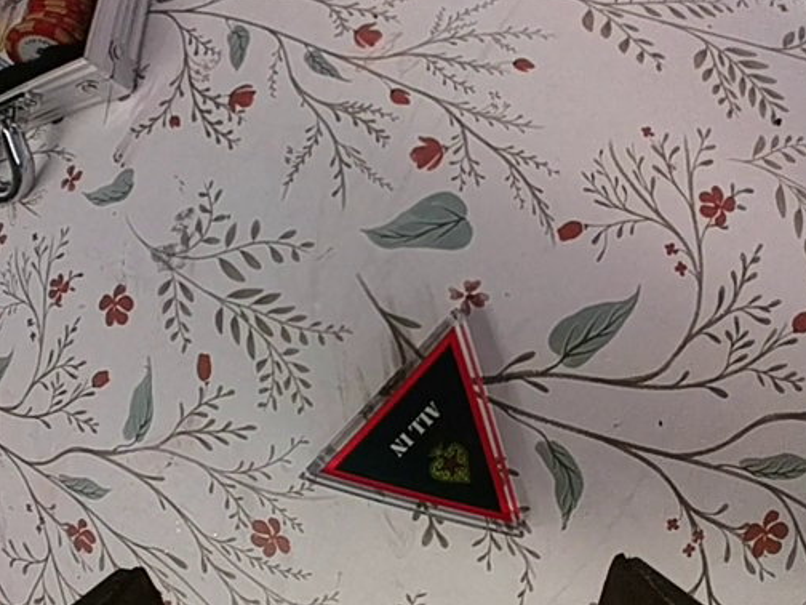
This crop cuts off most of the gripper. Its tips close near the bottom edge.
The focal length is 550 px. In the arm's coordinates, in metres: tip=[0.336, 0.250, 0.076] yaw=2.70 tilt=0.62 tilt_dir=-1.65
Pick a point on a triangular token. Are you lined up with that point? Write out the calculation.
Triangular token: pixel (422, 442)
Spot straight below the gripper: (430, 522)
Offset right in the picture ≈ -0.002 m
Offset up in the picture ≈ 0.025 m
Picture right, in the arm's axes = (cos(yaw), sin(yaw)) = (cos(2.70), sin(2.70)) = (-0.904, 0.427)
Picture up, in the arm's axes = (-sin(yaw), cos(yaw)) = (-0.427, -0.904)
Move = offset right * picture right + offset up * picture up = -0.002 * (-0.904, 0.427) + 0.025 * (-0.427, -0.904) = (-0.009, -0.023) m
New position = tip + move = (0.336, 0.250) + (-0.009, -0.023) = (0.327, 0.227) m
Distance to move = sqrt((-0.009)^2 + (-0.023)^2) = 0.025 m
Lined up (within 0.02 m)? 0.025 >= 0.02, so no
